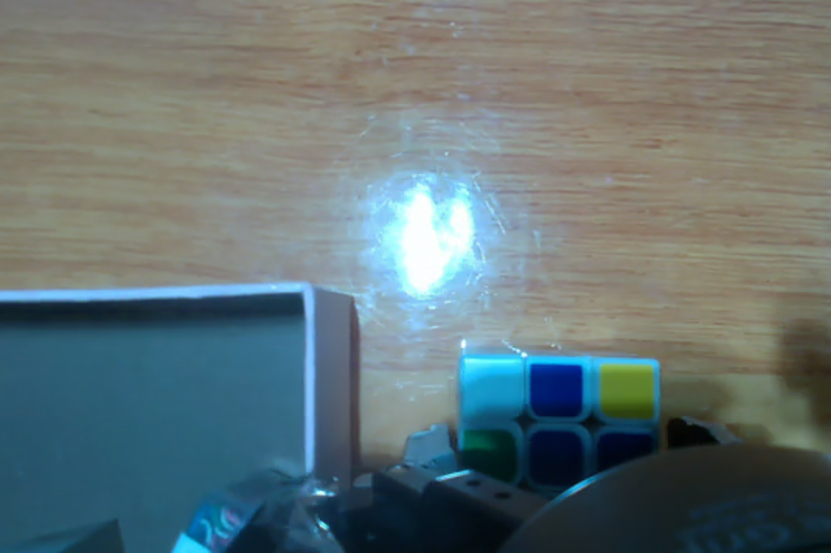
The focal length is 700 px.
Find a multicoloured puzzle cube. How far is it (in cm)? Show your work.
Position in the image: (558, 412)
Endpoints: (460, 422), (657, 425)
Size in pixels = sqrt((657 - 460)^2 + (425 - 422)^2) = 197 px
Actual size ≈ 5.4 cm
Depth = focal length * actual size / size in pixels = 700 * 5.4 / 197 = 19.2 cm
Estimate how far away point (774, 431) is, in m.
0.249
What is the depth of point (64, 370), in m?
0.252
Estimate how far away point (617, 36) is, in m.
0.257
